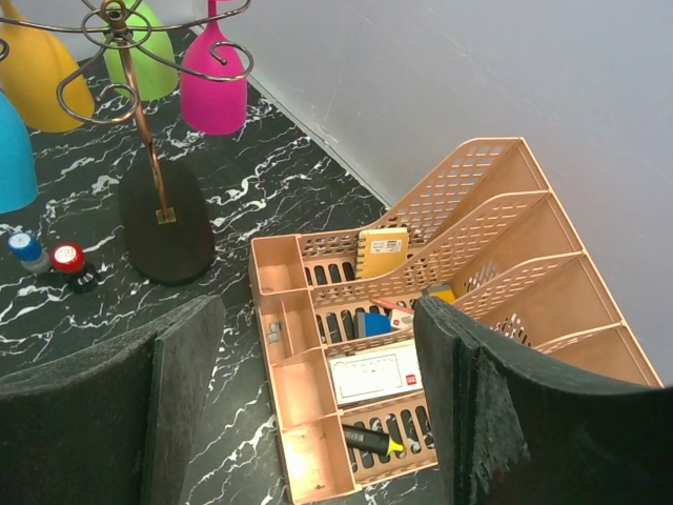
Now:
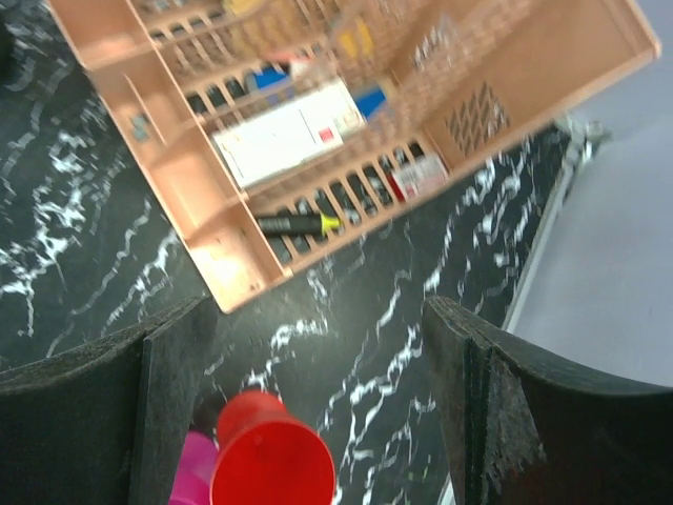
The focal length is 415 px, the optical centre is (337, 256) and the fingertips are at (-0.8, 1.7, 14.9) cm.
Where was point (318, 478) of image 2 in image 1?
out of view
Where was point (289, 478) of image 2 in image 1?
out of view
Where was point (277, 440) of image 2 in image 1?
out of view
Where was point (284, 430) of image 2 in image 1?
out of view
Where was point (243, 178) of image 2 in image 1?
[342, 396]
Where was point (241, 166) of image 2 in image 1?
[343, 387]
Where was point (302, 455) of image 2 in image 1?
out of view
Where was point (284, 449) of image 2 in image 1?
out of view
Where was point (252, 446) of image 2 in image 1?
out of view
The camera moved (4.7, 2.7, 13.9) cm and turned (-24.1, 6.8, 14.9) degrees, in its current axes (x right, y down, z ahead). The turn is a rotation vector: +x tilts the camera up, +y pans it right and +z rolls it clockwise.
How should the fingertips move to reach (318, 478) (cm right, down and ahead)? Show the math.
Same point in image 1: out of view, so can't triangulate
Estimated depth ≈ 29.7 cm
Right of the camera ≈ -1.3 cm
Down from the camera ≈ 16.1 cm
Offset = (right, down, depth) - fingertips = (-1.3, 16.1, 29.7) - (-0.8, 1.7, 14.9) = (-0.5, 14.4, 14.8) cm
Between the fingers? no
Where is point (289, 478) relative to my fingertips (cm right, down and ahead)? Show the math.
Same point in image 1: out of view, so can't triangulate
Estimated depth ≈ 32.0 cm
Right of the camera ≈ -3.7 cm
Down from the camera ≈ 17.3 cm
Offset = (right, down, depth) - fingertips = (-3.7, 17.3, 32.0) - (-0.8, 1.7, 14.9) = (-2.9, 15.6, 17.1) cm
Between the fingers? no
